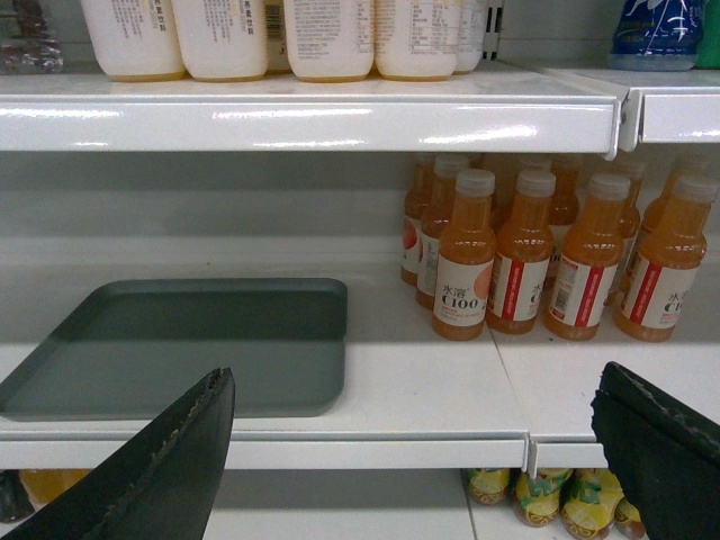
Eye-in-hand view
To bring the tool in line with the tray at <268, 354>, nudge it left.
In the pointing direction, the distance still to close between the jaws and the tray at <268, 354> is 32 centimetres.
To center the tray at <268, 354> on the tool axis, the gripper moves 13 centimetres left and 26 centimetres down.
